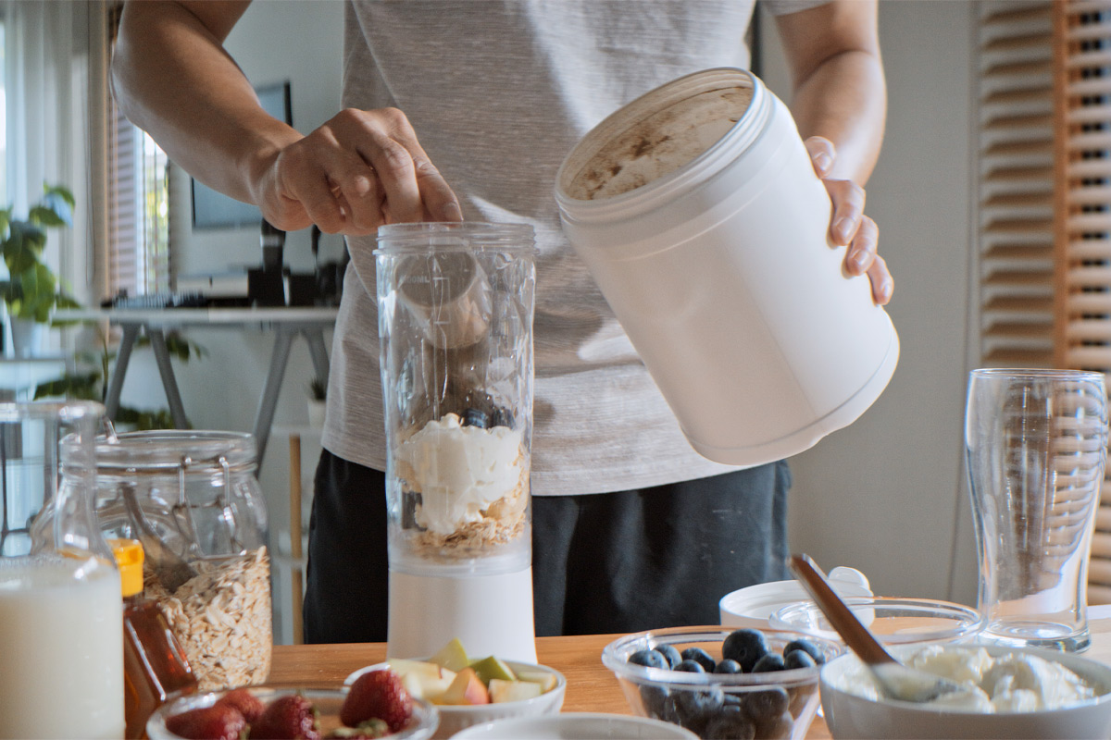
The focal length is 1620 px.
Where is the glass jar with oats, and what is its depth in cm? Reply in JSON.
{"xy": [194, 541], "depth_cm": 93.3}
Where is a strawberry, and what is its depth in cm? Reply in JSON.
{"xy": [378, 700], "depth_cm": 75.1}
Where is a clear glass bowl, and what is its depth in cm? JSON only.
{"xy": [888, 621], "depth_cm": 93.6}
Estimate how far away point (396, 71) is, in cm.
121.0
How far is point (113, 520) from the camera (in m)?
0.918
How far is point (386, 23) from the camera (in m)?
1.202
